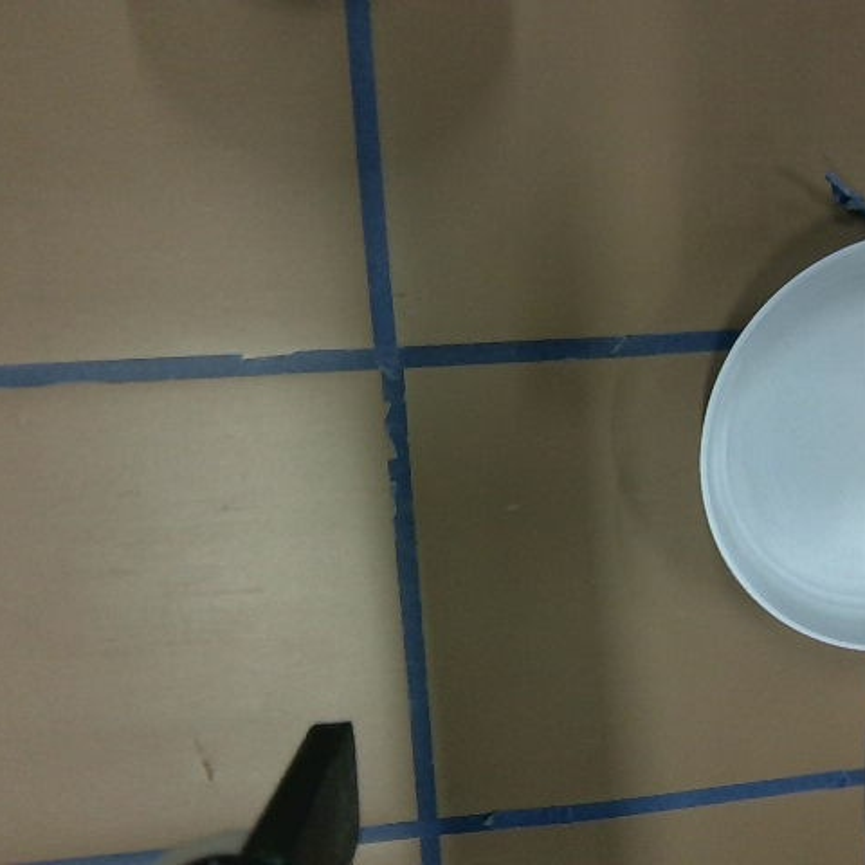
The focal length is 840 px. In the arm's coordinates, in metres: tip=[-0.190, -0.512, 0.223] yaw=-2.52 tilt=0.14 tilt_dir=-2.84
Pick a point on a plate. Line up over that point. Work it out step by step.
Plate: pixel (851, 400)
Spot straight below the gripper: (505, 482)
Offset right in the image ≈ 0.167 m
Offset up in the image ≈ 0.033 m
Image right, in the arm's axes = (cos(yaw), sin(yaw)) = (cos(-2.52), sin(-2.52)) = (-0.813, -0.582)
Image up, in the arm's axes = (-sin(yaw), cos(yaw)) = (0.582, -0.813)
Move = offset right × image right + offset up × image up = 0.167 × (-0.813, -0.582) + 0.033 × (0.582, -0.813) = (-0.117, -0.124) m
Target = tip + move = (-0.190, -0.512) + (-0.117, -0.124) = (-0.307, -0.636) m
Distance to move = √((-0.117)² + (-0.124)²) = 0.170 m
Lined up already (within 0.02 m)? 0.170 ≥ 0.02, so no
